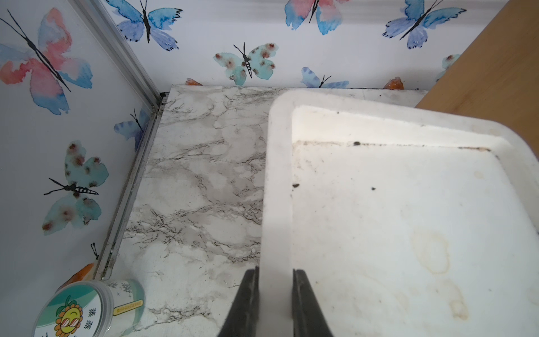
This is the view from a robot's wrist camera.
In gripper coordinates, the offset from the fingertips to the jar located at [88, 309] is 22.7cm left, 16.0cm down and 7.2cm forward.
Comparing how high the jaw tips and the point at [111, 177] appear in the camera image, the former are lower.
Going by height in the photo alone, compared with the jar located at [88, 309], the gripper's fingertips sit higher.
